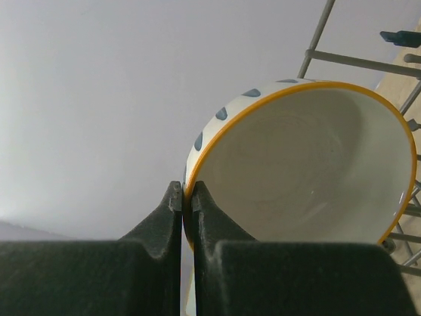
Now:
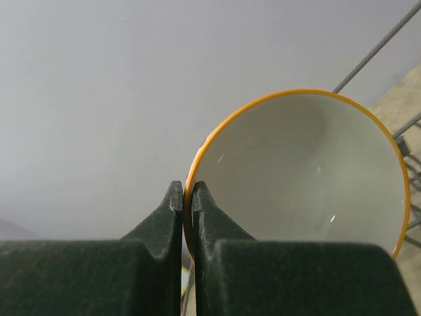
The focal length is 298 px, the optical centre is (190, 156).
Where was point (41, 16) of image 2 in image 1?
[27, 28]
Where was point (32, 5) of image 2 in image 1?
[15, 20]
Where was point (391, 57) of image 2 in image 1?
out of view
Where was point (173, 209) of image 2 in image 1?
on the gripper
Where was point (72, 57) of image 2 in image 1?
[71, 59]
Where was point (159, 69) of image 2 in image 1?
[158, 37]
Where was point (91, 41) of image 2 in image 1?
[81, 35]
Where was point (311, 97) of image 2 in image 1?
moved
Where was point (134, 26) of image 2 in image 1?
out of view
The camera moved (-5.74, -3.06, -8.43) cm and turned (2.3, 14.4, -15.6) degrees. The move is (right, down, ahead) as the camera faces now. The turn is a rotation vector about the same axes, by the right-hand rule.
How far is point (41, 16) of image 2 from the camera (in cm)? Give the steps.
Match in image 1: (27, 28)
Lens distortion: small
With the camera's turn undone = (27, 28) rotated by (-2.3, -14.4, 15.6) degrees = (-33, -35)
Shift in x = -33 - 41 = -74 px
Pixels from centre = -33 - 190 = -223 px
Depth = (focal length · move right - pixels from centre · move ahead) / shift = (298 · (-5.74) - (-223) · (-8.43)) / (-74) = (-1710.52 - 1879.89) / (-74) = -3590.41 / (-74) = 48.5 cm
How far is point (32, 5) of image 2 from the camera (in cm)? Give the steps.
Match in image 1: (15, 20)
Lens distortion: small
With the camera's turn undone = (15, 20) rotated by (-2.3, -14.4, 15.6) degrees = (-45, -49)
Shift in x = -45 - 32 = -77 px
Pixels from centre = -45 - 190 = -235 px
Depth = (focal length · move right - pixels from centre · move ahead) / shift = (298 · (-5.74) - (-235) · (-8.43)) / (-77) = (-1710.52 - 1981.05) / (-77) = -3691.57 / (-77) = 47.9 cm
